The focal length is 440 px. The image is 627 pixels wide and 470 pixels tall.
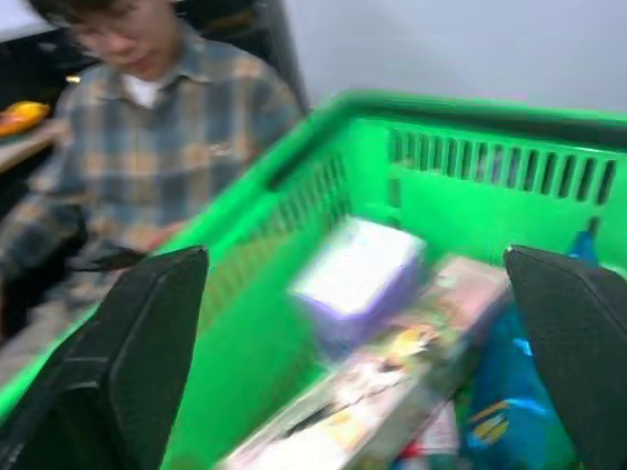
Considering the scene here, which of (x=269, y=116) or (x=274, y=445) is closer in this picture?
(x=274, y=445)

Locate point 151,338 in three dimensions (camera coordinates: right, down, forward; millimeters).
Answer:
(-27, 17, 72)

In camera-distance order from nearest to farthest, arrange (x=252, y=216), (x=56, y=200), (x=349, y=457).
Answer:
(x=349, y=457) → (x=252, y=216) → (x=56, y=200)

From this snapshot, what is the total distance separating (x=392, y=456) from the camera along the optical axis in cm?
28.3

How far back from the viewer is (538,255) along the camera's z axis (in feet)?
0.306

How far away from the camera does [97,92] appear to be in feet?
2.561

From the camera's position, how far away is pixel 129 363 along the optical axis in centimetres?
6.5

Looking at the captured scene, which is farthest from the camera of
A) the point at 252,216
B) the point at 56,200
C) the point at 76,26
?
the point at 56,200

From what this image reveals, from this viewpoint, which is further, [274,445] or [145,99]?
[145,99]

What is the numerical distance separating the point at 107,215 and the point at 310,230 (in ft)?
1.847

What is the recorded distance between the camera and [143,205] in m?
0.779

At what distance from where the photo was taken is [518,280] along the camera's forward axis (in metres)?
0.101

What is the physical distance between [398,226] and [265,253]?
0.141m

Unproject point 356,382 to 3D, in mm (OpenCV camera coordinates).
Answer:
(28, 96, 285)

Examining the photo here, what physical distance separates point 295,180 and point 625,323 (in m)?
0.316

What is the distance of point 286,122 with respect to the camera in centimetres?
71.9

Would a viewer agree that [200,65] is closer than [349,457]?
No

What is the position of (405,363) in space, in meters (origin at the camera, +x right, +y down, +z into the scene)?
(0.060, 0.085, 0.288)

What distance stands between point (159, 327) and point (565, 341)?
7.3 centimetres

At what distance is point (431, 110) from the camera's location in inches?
13.69

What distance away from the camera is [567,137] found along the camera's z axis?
0.955 ft

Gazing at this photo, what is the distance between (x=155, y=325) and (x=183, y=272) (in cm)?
1.7

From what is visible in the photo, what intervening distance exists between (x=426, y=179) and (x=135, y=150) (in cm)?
56.1
